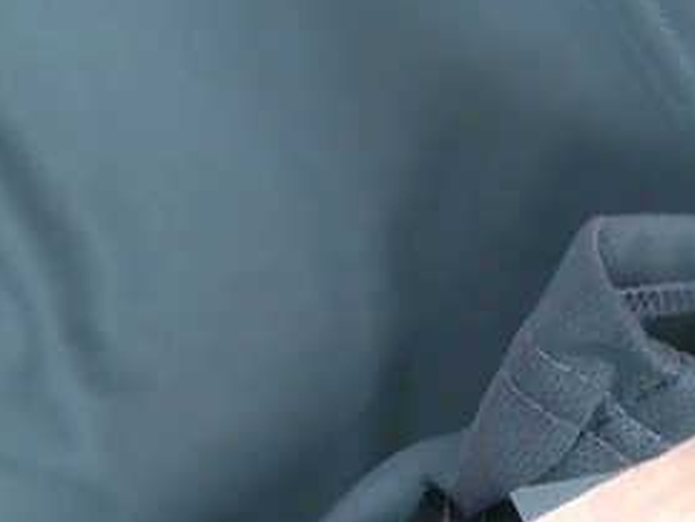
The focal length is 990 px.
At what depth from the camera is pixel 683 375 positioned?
12.8 centimetres

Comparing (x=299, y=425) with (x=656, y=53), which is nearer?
(x=656, y=53)

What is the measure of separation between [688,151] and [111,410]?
0.489ft

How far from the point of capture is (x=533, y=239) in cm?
21.0

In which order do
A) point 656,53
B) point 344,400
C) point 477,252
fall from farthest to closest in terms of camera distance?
1. point 344,400
2. point 477,252
3. point 656,53

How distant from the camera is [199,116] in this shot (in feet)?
0.71

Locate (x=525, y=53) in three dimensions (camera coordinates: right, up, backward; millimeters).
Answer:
(35, 40, -197)

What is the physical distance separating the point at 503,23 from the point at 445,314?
6.4cm

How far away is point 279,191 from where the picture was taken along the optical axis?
21.8cm

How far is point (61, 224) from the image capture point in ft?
0.76

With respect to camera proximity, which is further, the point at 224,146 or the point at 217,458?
the point at 217,458

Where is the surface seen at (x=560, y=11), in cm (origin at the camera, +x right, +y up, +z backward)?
(4.1, 4.8, -19.3)

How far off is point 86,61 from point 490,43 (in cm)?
8.3

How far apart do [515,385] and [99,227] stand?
0.13m

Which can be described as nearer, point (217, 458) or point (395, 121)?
point (395, 121)

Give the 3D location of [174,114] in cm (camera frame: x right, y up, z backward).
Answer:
(-3.5, 3.0, -21.6)

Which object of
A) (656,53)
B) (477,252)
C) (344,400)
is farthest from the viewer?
(344,400)

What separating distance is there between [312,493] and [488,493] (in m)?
0.12

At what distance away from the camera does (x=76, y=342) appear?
0.24 metres

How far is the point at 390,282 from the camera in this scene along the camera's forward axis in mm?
221

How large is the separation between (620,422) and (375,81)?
100 millimetres

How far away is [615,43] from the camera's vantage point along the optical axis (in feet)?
0.63

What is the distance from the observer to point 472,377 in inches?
8.79
